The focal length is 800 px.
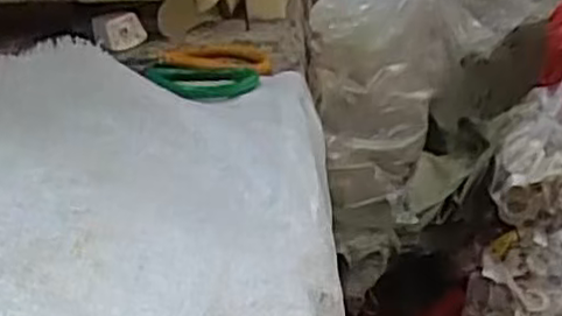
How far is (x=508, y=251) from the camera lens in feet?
4.099

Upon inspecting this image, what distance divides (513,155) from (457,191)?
0.102m

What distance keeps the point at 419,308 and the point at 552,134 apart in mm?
355

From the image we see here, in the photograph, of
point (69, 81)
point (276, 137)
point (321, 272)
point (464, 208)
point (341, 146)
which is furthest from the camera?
point (464, 208)

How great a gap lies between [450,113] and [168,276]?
1.107 metres

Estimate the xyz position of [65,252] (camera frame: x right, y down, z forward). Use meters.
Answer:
(-0.131, 0.057, 0.475)

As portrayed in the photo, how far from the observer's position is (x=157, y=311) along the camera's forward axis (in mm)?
422

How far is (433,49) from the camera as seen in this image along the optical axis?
1381mm

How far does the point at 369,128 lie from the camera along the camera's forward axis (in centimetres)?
122.5

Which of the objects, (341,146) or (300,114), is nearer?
(300,114)

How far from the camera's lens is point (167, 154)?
55.8cm

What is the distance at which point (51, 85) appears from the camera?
64.9 centimetres

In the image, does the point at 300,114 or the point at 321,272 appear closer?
the point at 321,272

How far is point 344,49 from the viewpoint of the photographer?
1225mm

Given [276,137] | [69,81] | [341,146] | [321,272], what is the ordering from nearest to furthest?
[321,272]
[276,137]
[69,81]
[341,146]

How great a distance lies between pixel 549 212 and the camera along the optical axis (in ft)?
4.116

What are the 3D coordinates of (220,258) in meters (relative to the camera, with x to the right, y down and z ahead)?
(-0.035, 0.058, 0.459)

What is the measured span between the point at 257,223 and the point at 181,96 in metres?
0.176

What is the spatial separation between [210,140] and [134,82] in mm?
108

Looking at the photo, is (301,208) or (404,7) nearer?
(301,208)

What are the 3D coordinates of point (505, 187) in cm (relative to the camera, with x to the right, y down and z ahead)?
(35.0, 4.7, 128.4)

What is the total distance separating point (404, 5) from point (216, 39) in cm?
56.8

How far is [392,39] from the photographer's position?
127.3 cm
